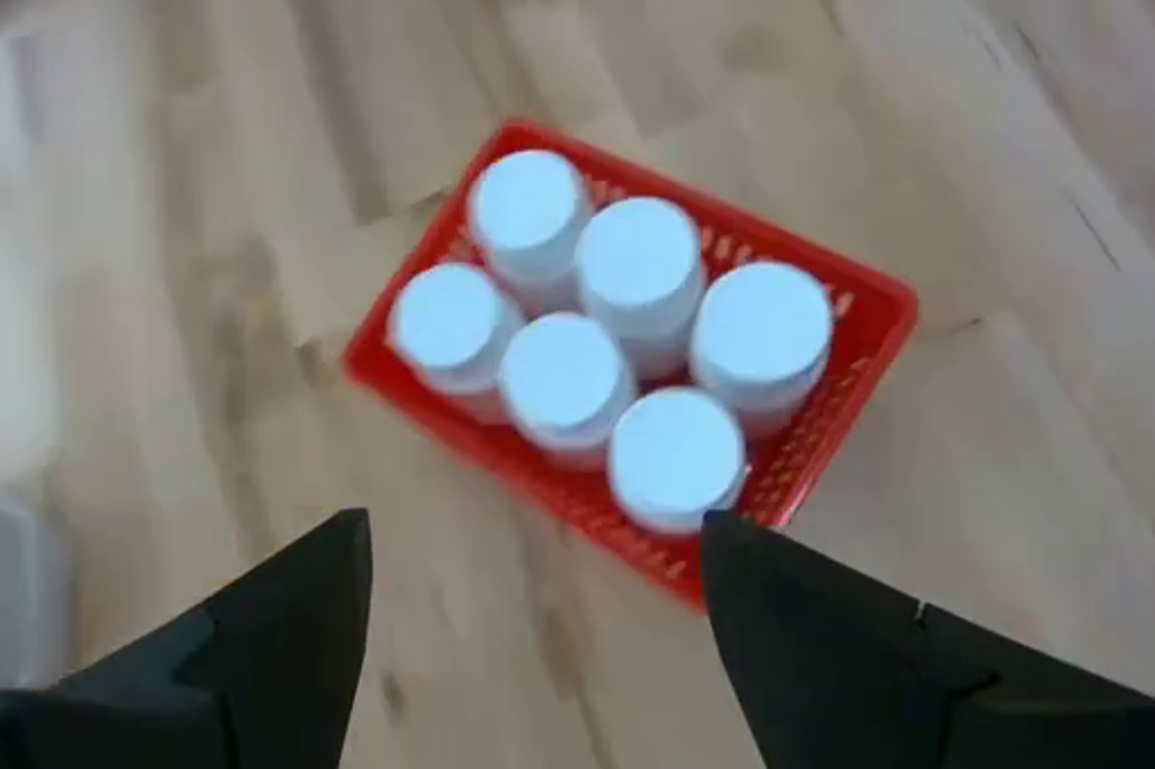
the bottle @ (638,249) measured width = 38 millimetres
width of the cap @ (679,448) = 37 millimetres
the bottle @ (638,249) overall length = 60 millimetres
